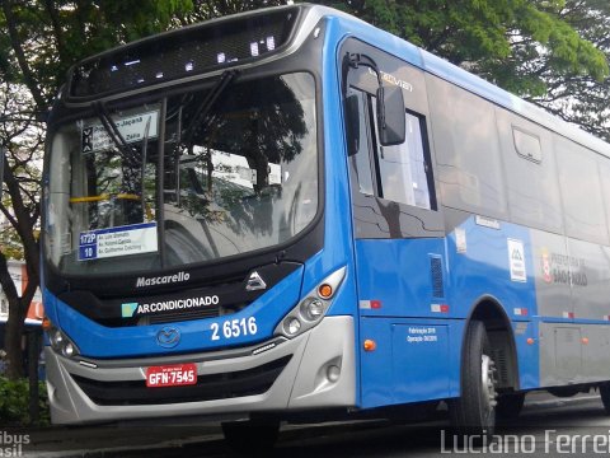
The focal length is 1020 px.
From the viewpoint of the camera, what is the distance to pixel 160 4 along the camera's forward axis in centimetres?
1112

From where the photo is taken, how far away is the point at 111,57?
8.66 meters

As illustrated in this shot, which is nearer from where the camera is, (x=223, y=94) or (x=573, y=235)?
(x=223, y=94)

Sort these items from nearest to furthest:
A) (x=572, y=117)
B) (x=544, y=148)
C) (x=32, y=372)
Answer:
(x=544, y=148), (x=32, y=372), (x=572, y=117)

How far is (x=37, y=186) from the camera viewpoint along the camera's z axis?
866 inches

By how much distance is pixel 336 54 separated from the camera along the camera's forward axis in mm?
7840

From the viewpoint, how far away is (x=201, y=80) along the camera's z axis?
797cm

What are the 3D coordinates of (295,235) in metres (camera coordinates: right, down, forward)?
(-0.07, 0.05, 7.39)

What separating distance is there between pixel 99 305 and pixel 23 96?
1172 centimetres

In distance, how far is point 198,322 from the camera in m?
7.48

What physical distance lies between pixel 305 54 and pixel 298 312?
1970mm

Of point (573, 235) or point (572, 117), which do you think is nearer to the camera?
point (573, 235)

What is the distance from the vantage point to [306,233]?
24.2 feet

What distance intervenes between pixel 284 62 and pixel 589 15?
1346 cm

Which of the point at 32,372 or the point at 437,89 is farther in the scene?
the point at 32,372

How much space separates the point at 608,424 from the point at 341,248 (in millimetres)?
6344

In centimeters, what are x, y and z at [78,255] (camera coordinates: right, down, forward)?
(-181, 21, 823)

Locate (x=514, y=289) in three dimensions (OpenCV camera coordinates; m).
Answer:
(2.06, 0.60, 10.01)

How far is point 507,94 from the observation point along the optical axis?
36.6 feet

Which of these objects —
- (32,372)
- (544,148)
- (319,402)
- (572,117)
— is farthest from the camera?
(572,117)

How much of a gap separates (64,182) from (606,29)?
14.2 meters

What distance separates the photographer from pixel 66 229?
8.36m

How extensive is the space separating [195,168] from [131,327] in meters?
1.30
